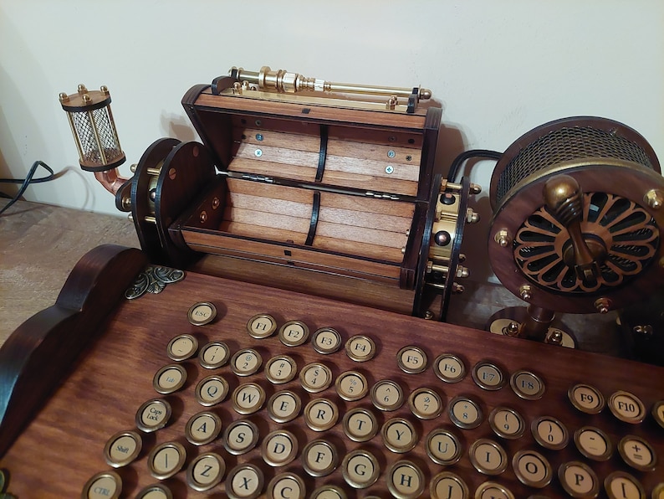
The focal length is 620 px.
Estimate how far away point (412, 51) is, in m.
0.40
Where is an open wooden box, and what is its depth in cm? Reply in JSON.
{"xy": [314, 193], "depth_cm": 42.4}
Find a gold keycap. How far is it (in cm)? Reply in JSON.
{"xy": [319, 458], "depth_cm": 30.5}
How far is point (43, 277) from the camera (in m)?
0.47
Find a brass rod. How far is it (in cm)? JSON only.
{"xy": [317, 84], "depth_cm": 39.4}
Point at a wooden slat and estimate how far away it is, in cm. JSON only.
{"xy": [314, 112], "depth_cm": 37.4}
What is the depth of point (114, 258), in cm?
37.6
